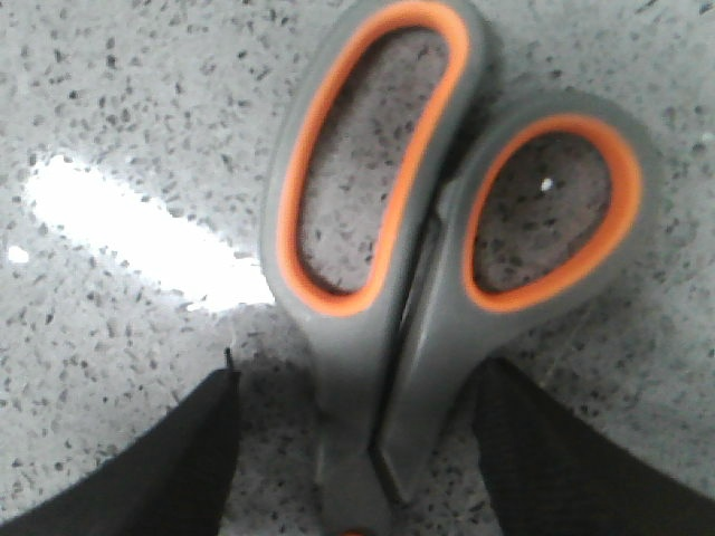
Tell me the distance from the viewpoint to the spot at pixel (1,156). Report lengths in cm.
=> around 11.8 cm
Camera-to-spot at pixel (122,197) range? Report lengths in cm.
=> around 11.9 cm
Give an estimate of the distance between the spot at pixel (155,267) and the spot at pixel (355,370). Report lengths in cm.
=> around 4.9 cm
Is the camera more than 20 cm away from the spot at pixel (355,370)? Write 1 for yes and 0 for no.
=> 0
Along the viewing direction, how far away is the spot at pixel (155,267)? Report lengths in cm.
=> around 12.1 cm
